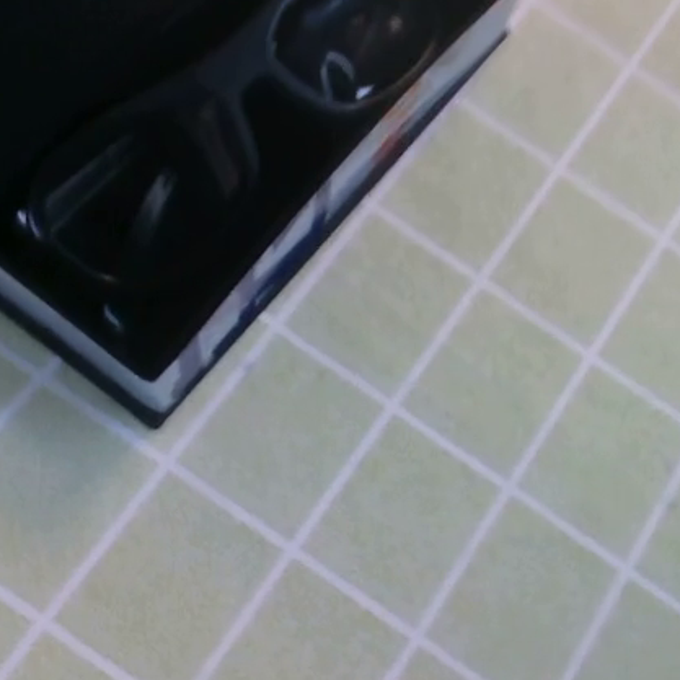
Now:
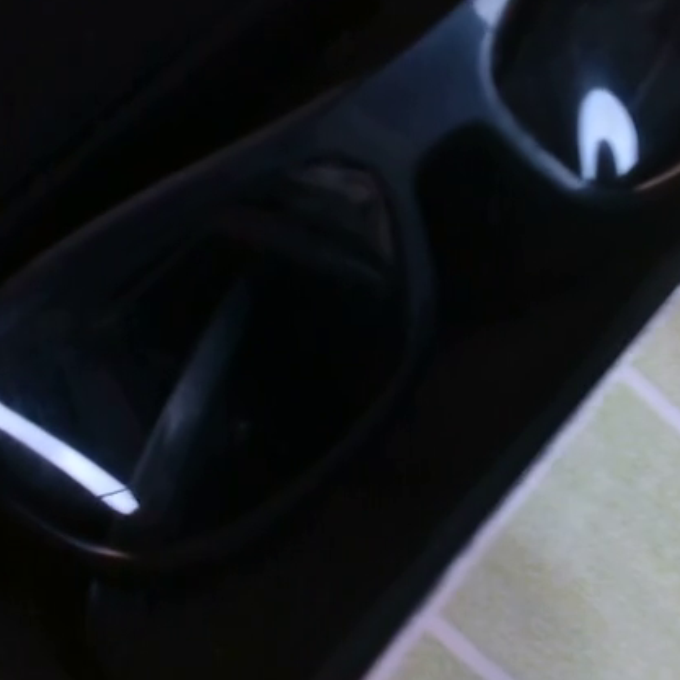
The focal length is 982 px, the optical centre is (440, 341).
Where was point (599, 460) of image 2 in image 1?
[365, 251]
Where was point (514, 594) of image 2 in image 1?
[323, 316]
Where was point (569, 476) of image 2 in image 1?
[349, 259]
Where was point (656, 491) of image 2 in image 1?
[396, 265]
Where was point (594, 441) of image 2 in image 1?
[362, 242]
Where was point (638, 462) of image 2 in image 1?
[386, 251]
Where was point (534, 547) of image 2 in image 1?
[332, 293]
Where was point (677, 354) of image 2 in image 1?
[404, 198]
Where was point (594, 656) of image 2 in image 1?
[367, 343]
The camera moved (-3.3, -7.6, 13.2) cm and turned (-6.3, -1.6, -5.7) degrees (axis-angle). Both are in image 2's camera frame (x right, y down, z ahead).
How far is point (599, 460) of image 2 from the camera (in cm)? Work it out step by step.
Match in image 1: (365, 251)
Lens distortion: small
Corrected for the turn = (365, 251) rotated by (6.3, 1.6, 5.7) degrees = (406, 135)
Parallax in y = 135 - 460 = -325 px
Pixels from centre = 135 - 341 = -206 px
Depth = (focal length × move down - pixels from centre × move ahead) / parallax = (982 × (-7.6) - (-206) × 13.2) / (-325) = (-7463.2 - (-2719.2)) / (-325) = -4744 / (-325) = 14.6 cm
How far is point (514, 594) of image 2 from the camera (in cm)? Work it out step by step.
Match in image 1: (323, 316)
Lens distortion: small
Corrected for the turn = (323, 316) rotated by (6.3, 1.6, 5.7) degrees = (358, 197)
Parallax in y = 197 - 594 = -397 px
Pixels from centre = 197 - 341 = -144 px
Depth = (focal length × move down - pixels from centre × move ahead) / parallax = (982 × (-7.6) - (-144) × 13.2) / (-397) = (-7463.2 - (-1900.8)) / (-397) = -5562.4 / (-397) = 14.0 cm
